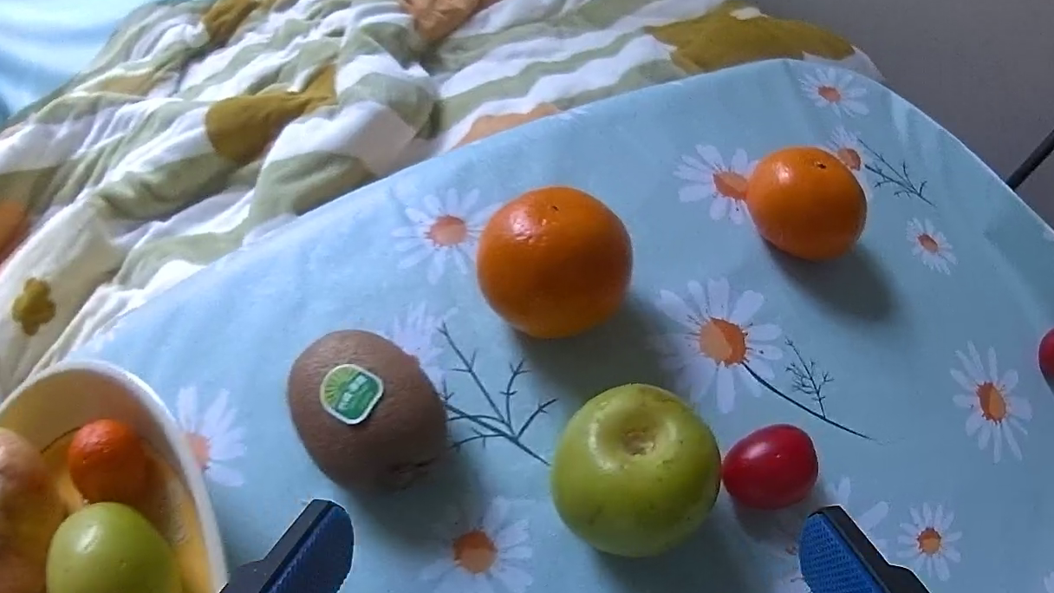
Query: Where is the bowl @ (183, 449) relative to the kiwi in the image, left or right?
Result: Left.
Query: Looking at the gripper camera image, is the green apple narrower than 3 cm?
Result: No.
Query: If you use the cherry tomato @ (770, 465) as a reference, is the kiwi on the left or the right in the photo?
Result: Left.
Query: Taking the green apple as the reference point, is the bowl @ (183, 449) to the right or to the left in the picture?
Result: Left.
